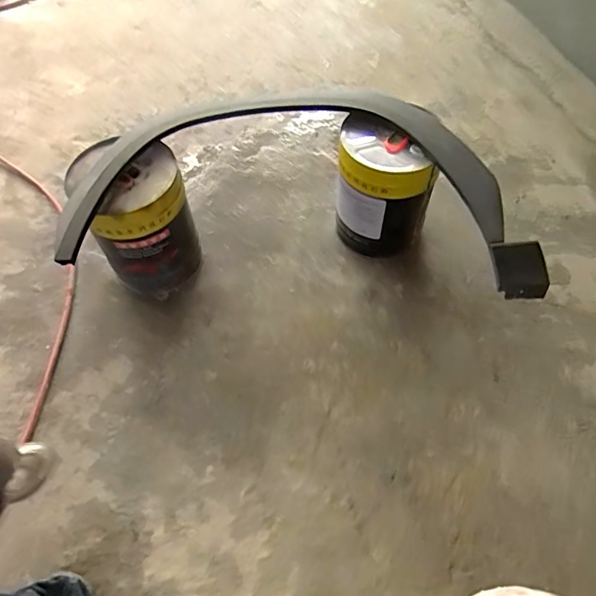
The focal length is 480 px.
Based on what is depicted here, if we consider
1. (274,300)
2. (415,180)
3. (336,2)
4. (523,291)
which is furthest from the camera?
(336,2)

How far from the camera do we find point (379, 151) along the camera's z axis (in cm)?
117.4

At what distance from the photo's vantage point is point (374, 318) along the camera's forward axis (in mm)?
1309

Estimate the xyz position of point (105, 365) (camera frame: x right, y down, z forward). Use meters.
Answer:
(-0.499, 0.176, 1.252)

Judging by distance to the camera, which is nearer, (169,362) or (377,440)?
(377,440)

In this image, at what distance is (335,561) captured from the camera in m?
1.020

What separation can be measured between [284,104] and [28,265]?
0.868m

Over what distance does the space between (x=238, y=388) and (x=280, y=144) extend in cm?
85.3

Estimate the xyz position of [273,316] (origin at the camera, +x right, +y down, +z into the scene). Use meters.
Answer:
(-0.070, 0.054, 1.398)

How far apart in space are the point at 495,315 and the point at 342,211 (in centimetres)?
49.9

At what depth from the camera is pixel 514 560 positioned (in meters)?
1.026

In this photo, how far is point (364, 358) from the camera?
1.273 meters

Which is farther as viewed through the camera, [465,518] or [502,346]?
[502,346]

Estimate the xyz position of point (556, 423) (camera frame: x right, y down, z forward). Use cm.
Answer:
(61.7, 30.0, 115.2)

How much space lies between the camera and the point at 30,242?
4.728 ft

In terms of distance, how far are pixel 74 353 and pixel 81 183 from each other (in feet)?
1.485

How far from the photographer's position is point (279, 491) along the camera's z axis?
3.575ft

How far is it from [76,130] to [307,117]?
2.634ft

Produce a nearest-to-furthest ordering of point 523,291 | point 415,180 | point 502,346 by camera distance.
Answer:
point 523,291, point 415,180, point 502,346

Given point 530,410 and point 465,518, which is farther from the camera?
point 530,410

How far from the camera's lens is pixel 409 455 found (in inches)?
43.62

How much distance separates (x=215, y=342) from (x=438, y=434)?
0.610m

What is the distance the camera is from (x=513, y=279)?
100.2cm
